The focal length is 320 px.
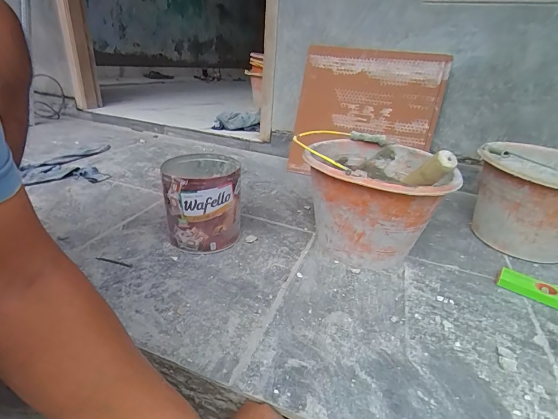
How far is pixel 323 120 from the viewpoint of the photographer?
3.609 ft

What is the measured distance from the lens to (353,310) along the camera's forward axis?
1.680 ft

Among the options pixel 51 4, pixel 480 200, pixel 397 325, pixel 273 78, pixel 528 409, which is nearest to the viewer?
pixel 528 409

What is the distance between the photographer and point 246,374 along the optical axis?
40.2 cm

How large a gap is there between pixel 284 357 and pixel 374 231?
0.850 feet

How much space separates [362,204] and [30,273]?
17.67 inches

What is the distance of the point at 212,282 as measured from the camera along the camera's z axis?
548 millimetres

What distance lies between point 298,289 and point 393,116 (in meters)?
0.639

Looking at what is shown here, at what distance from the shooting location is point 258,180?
98.4cm

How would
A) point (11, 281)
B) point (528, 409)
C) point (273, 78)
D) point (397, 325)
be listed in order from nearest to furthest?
point (11, 281)
point (528, 409)
point (397, 325)
point (273, 78)

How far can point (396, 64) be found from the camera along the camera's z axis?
0.911 m

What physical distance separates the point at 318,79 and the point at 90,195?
0.761 m

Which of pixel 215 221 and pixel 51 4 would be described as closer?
pixel 215 221

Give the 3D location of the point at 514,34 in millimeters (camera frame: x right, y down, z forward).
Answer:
(608, -452, 818)

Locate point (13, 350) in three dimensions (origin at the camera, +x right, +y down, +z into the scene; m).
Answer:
(-0.201, 0.107, 0.240)

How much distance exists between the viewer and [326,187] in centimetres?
57.9

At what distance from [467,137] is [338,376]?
864mm

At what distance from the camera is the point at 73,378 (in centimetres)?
25.4

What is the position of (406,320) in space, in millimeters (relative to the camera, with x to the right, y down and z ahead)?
(202, 176, 501)

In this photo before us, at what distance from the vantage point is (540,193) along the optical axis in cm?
59.3

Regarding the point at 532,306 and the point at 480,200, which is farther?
the point at 480,200

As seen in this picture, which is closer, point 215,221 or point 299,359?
point 299,359

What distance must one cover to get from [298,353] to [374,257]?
24.6cm
